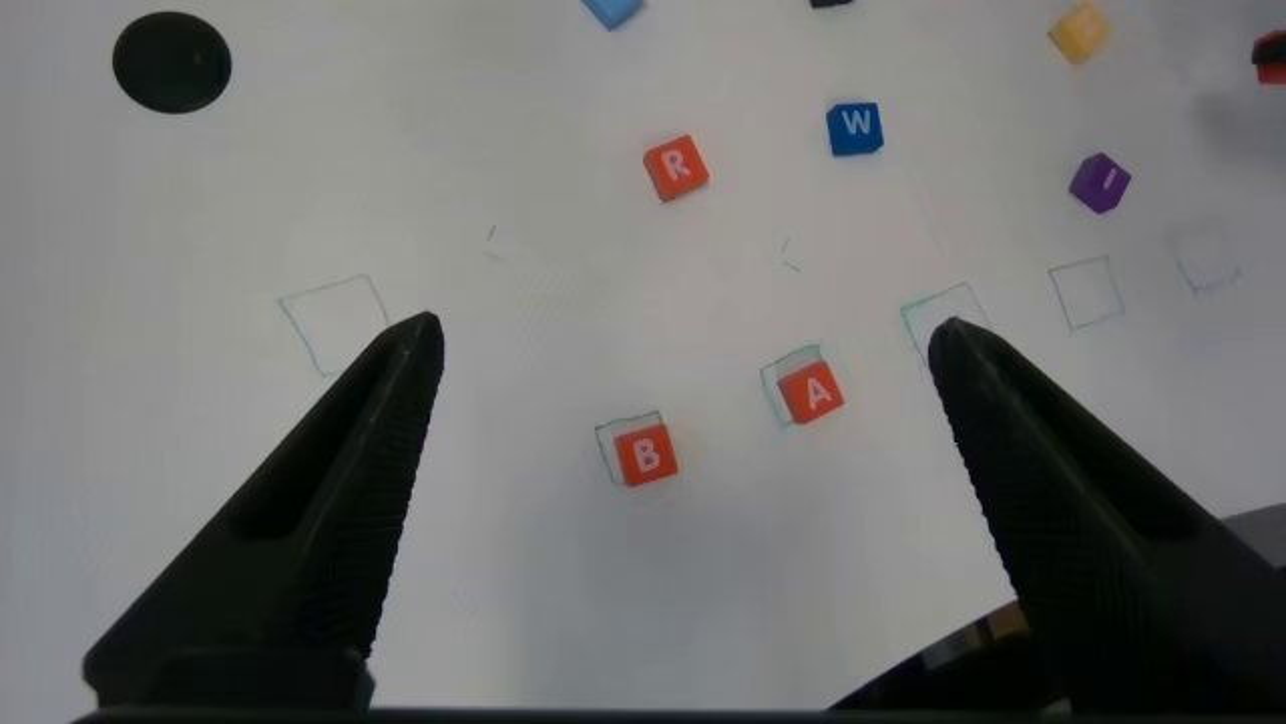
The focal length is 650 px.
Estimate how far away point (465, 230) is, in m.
0.378
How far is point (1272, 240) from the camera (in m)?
0.498
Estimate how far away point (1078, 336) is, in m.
0.455
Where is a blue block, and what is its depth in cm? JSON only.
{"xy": [854, 127], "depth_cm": 41.7}
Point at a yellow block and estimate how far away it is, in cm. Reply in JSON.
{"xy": [1082, 31], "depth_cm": 46.0}
